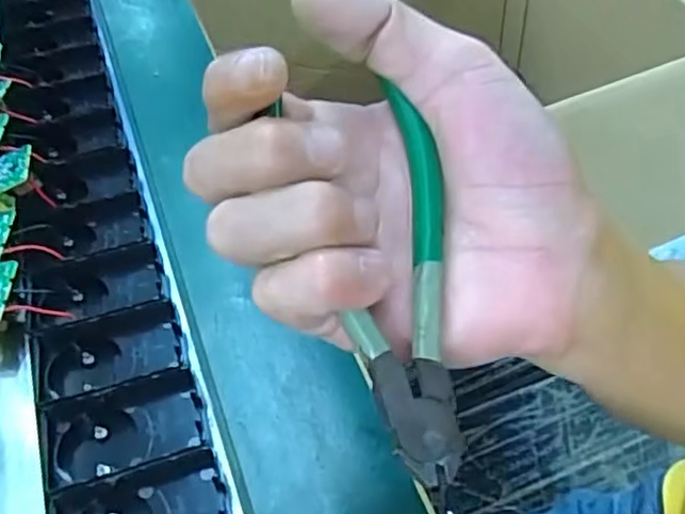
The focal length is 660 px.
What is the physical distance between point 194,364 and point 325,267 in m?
0.168

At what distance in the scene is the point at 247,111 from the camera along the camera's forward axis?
196mm

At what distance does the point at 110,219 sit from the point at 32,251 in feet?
0.161

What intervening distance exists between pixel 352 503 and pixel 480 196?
219 millimetres

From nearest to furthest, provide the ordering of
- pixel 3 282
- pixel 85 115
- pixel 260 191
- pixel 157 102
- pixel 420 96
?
pixel 260 191 → pixel 420 96 → pixel 3 282 → pixel 85 115 → pixel 157 102

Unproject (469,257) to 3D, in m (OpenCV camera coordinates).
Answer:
(0.040, 0.000, 0.207)

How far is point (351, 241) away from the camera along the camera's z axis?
19.2 cm

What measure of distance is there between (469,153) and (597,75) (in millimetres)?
995

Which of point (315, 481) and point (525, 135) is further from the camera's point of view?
point (315, 481)

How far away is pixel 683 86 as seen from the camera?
59.7cm

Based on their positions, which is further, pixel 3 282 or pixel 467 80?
pixel 3 282

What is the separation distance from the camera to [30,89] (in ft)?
1.525

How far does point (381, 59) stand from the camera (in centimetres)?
21.4

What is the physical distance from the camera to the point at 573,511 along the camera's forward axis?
488 mm

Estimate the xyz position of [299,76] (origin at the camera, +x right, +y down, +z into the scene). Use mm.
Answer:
(-61, -260, 939)

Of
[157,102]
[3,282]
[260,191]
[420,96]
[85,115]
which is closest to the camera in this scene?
[260,191]

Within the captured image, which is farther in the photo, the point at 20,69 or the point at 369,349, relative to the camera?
the point at 20,69

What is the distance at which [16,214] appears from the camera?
37.5 centimetres

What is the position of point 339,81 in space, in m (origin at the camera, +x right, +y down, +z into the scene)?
(-0.005, -0.258, 0.959)

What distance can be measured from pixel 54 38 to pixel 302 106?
1.237 ft

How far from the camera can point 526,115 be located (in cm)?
20.4

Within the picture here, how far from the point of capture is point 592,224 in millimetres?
209

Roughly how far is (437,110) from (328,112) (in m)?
0.040
